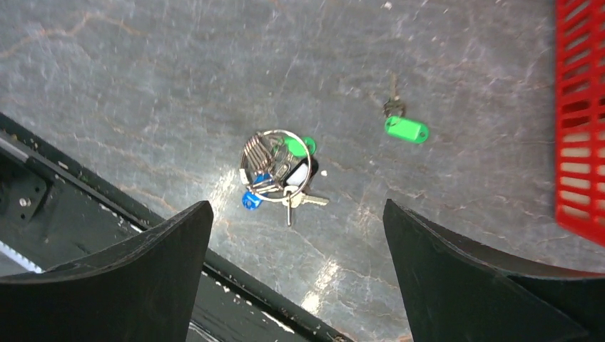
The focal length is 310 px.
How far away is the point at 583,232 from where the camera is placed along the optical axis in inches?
11.05

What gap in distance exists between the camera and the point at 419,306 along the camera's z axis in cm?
10.6

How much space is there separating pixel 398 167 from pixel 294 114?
0.134 meters

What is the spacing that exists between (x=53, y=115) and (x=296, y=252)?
1.181ft

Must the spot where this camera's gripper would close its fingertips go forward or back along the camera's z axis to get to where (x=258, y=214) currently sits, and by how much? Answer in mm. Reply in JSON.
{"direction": "forward", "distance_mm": 216}

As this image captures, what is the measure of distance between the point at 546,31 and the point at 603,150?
0.496ft

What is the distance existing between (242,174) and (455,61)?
0.890ft

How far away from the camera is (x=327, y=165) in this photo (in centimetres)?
35.6

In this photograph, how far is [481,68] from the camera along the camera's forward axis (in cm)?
33.5

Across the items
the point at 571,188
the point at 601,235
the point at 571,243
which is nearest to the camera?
the point at 601,235

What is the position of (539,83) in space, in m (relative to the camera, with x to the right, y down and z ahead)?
(0.257, -0.095, 0.329)

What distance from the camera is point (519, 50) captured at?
33.1 cm

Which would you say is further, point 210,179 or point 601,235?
point 210,179

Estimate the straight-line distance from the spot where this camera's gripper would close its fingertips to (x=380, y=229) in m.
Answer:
0.226

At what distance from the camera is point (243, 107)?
0.366 metres

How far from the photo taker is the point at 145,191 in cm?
38.2

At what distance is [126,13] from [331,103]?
11.13 inches

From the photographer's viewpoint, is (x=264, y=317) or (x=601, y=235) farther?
(x=264, y=317)

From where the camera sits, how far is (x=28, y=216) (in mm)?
390

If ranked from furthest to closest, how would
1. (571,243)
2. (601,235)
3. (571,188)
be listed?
(571,243), (571,188), (601,235)

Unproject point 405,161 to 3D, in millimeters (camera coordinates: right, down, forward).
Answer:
(117, -12, 346)

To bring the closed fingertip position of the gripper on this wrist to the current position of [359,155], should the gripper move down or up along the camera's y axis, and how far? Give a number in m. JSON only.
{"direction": "up", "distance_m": 0.036}

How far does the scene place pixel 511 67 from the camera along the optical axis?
1.089ft

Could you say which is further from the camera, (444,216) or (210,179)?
(210,179)

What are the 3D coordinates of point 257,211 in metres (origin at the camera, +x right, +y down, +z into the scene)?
(-0.052, 0.048, 0.366)

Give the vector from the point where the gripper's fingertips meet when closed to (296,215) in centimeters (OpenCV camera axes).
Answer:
(-0.4, 3.4, 21.2)
